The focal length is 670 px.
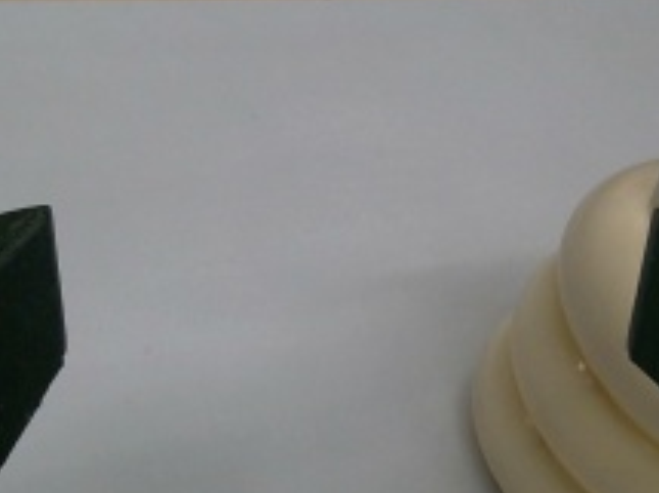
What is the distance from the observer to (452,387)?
9.54 inches

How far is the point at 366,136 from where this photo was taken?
1.076 feet

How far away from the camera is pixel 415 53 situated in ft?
1.278

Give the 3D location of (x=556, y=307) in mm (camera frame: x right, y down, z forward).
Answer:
(63, 17, 187)

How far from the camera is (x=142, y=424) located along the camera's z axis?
20.8 centimetres

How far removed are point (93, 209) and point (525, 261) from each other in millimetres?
184

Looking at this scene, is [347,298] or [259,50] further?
[259,50]

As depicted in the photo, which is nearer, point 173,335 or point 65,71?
point 173,335

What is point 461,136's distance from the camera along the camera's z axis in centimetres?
34.4

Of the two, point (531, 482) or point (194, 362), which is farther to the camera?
point (194, 362)

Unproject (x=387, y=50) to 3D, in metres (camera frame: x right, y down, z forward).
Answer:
(0.033, -0.114, 0.385)

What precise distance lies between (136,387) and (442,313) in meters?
0.119

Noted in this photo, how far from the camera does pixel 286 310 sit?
24.9cm

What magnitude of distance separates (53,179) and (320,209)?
0.112 metres

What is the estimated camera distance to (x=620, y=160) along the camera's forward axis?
359 millimetres

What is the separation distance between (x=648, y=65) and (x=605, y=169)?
13.2 centimetres

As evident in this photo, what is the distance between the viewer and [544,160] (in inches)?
13.61
